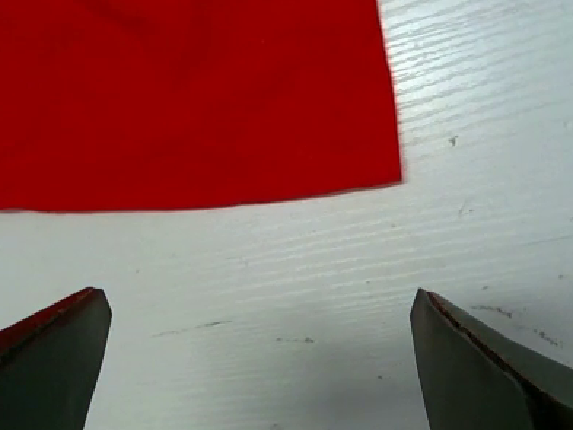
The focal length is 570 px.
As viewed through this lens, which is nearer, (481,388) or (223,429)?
(481,388)

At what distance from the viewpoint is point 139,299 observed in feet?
0.83

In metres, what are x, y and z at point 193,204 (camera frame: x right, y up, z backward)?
(-0.040, 0.004, -0.244)

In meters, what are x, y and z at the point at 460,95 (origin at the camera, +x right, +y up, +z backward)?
(0.066, 0.045, -0.219)

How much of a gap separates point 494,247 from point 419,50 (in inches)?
3.18

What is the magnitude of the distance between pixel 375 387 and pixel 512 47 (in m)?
0.14

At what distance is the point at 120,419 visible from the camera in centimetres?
25.7

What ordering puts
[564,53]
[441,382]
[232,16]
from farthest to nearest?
[232,16], [564,53], [441,382]

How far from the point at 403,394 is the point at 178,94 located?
15.5cm

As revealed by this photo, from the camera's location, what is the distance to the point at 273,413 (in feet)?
0.79

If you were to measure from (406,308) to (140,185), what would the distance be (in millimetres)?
124

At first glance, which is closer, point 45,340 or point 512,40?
point 45,340

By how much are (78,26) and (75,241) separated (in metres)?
0.09

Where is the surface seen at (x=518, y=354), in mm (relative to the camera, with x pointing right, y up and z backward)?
(41, -25, -99)

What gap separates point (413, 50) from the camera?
222 mm

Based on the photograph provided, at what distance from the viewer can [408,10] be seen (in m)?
0.22

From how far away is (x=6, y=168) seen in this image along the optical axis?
0.26 metres

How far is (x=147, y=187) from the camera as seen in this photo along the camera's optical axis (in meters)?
0.25

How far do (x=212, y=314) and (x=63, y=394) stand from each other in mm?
127

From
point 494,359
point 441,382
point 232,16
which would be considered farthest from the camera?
point 232,16

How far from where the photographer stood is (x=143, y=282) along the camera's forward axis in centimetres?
25.1

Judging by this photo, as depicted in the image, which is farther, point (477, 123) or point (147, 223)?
point (147, 223)

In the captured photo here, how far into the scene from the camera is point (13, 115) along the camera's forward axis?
0.26 metres
